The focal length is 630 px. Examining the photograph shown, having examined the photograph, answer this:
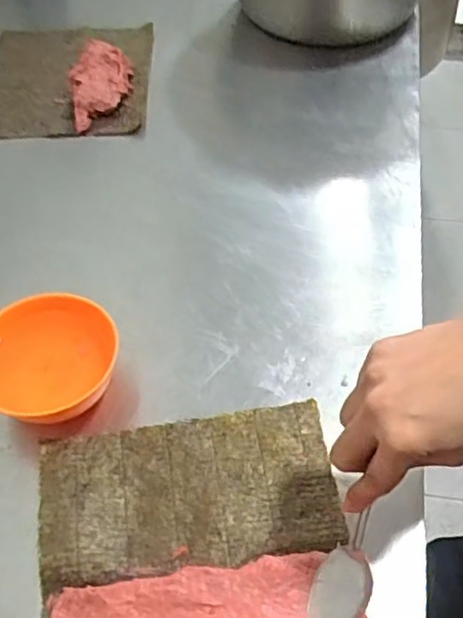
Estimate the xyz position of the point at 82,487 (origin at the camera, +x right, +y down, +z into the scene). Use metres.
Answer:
(-0.103, 0.124, 0.435)

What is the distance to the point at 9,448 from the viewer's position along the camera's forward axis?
46.2 cm

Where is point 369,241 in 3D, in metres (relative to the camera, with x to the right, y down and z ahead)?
(0.125, -0.061, 0.577)

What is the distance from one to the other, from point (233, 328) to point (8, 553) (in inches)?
9.29

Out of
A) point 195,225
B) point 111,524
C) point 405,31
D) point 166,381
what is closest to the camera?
point 111,524

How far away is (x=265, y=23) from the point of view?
0.780 m

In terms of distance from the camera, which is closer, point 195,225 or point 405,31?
point 195,225

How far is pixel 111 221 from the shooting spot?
600 mm

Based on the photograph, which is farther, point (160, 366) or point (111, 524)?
point (160, 366)

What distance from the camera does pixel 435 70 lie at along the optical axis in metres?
2.086

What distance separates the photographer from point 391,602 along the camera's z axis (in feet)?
1.277

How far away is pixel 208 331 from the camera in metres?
0.523

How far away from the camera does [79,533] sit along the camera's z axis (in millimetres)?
412

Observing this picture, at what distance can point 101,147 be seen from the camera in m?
0.667

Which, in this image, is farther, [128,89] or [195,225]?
[128,89]

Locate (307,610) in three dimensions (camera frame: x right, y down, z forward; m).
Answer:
(0.046, 0.182, 0.371)

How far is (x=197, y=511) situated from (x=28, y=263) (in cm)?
28.1

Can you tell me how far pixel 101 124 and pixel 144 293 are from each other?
0.233 metres

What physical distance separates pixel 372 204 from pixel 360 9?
0.851ft

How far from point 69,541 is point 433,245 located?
1.506 metres

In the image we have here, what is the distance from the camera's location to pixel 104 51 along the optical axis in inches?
28.34

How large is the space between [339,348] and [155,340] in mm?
149

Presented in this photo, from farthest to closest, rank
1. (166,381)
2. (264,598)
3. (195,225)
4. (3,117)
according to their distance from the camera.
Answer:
(3,117), (195,225), (166,381), (264,598)
